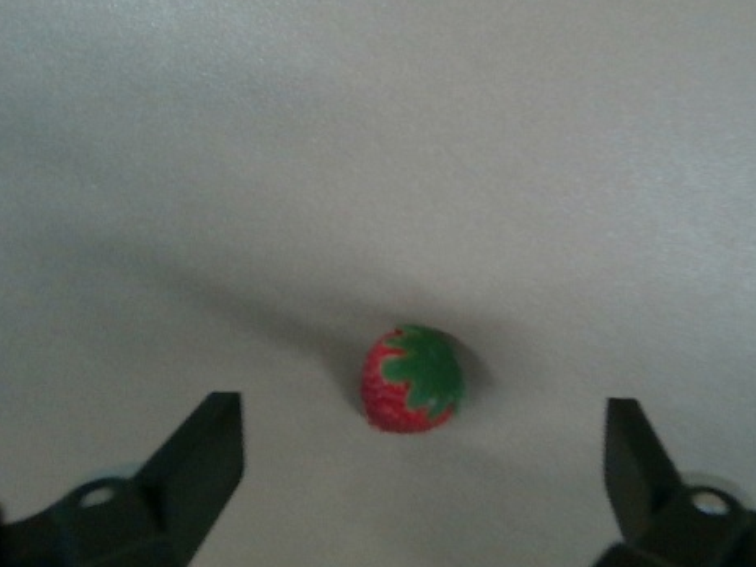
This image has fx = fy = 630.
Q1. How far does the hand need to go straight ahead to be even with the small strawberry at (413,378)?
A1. 1.4 centimeters.

